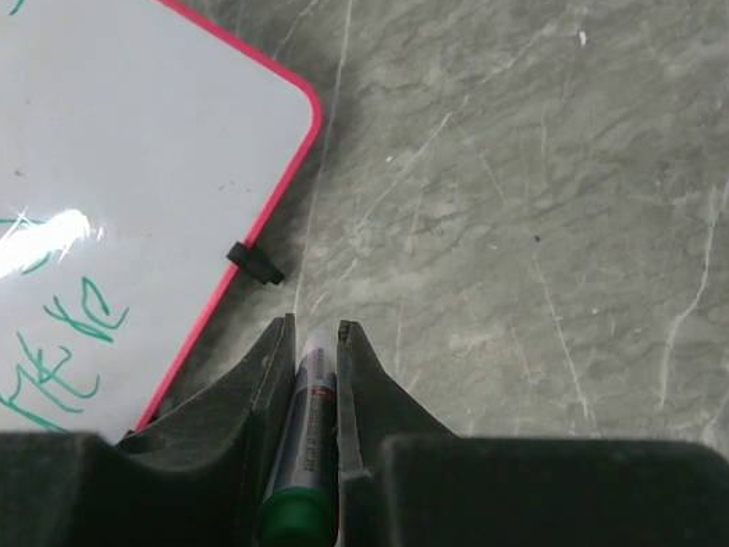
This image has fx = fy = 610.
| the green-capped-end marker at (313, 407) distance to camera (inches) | 4.4 |
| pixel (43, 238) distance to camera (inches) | 15.0 |
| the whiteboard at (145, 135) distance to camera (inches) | 14.6 |
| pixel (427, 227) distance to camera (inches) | 14.3 |
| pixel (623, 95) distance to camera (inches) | 12.7 |
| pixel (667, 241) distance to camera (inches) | 12.0 |
